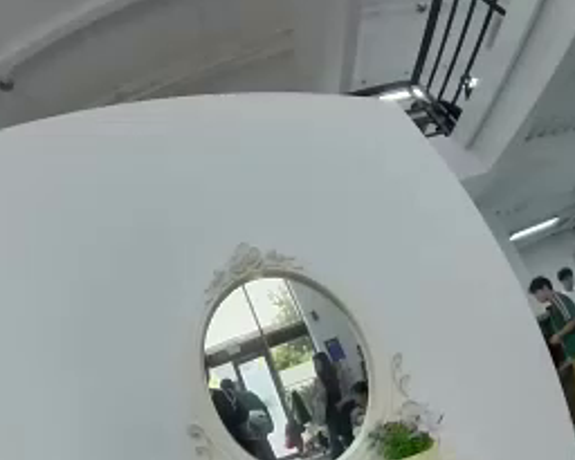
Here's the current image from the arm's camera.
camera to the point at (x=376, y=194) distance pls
Roughly 1.23 meters.
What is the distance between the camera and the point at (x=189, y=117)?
I'd say 1.43 meters.
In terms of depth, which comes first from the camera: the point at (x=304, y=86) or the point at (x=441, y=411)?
I'd say the point at (x=441, y=411).
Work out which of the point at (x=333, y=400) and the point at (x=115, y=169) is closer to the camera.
Should be the point at (x=333, y=400).
